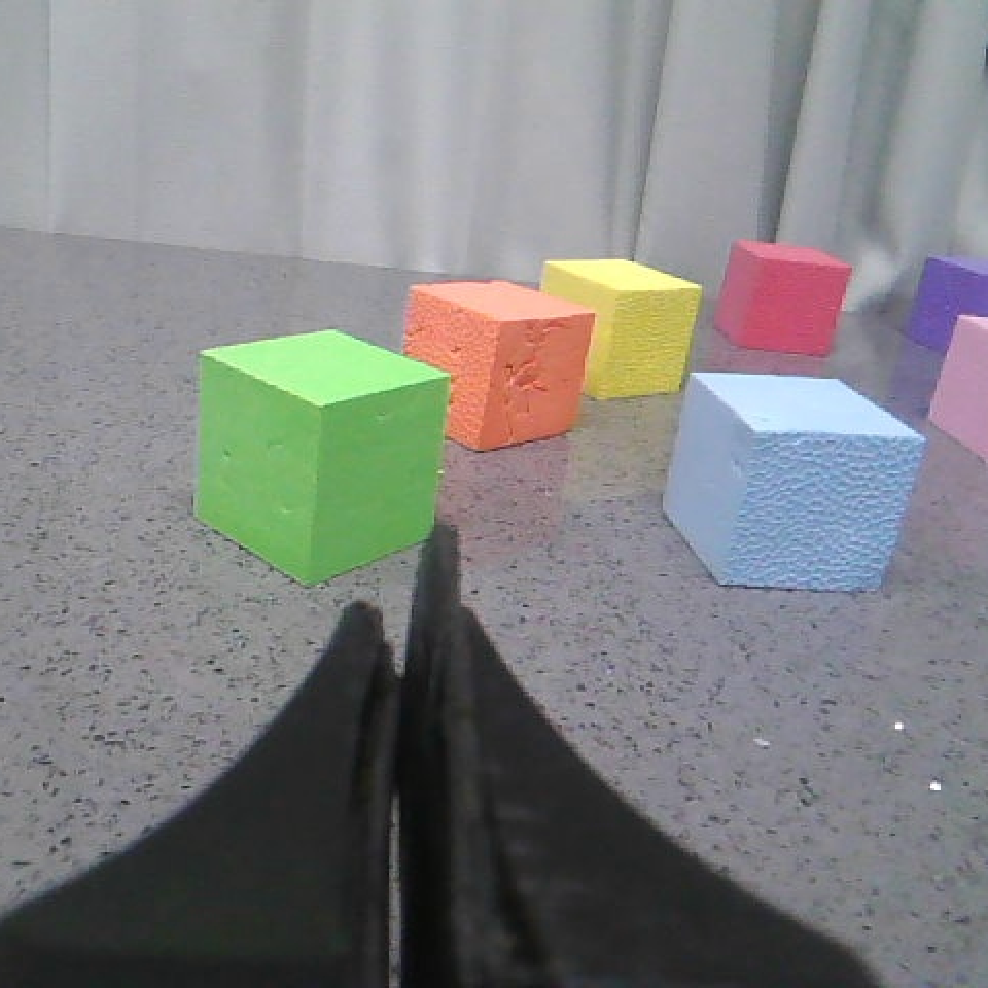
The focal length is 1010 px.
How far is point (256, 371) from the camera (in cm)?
31.7
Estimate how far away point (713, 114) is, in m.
0.74
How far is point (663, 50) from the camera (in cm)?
73.5
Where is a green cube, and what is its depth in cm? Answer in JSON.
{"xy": [318, 455], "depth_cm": 30.2}
